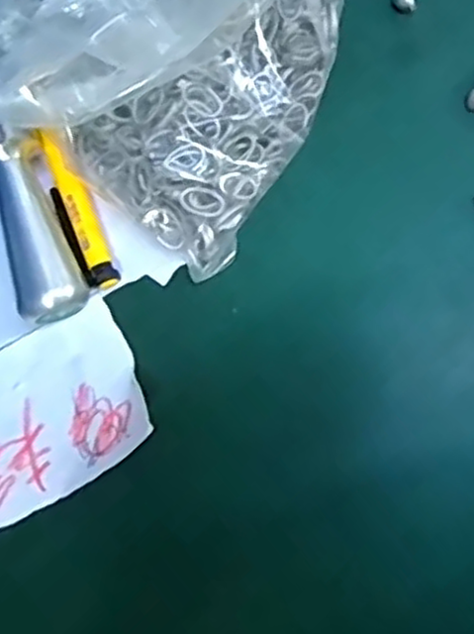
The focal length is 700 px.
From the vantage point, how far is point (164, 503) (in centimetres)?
24.5

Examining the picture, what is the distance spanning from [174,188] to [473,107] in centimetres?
11.8

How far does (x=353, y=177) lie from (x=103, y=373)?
0.369ft

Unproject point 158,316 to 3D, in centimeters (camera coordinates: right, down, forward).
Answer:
(-2.6, -0.1, 25.5)

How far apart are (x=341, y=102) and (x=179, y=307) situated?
98 mm

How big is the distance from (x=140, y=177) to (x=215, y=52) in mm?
52

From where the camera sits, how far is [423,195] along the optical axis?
25.4 cm

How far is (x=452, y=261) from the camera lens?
0.829 ft

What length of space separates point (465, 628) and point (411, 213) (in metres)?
0.14

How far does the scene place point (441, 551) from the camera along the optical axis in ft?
0.78

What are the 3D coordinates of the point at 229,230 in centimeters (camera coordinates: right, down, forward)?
(-0.2, -3.2, 25.5)

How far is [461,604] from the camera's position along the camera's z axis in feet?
0.77

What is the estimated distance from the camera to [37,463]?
250 mm

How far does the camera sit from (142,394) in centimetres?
24.7

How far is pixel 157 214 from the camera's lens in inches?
9.79

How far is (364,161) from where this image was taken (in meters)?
0.26

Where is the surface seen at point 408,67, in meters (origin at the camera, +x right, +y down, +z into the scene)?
(0.067, -0.098, 0.259)

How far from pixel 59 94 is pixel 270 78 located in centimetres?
7.4
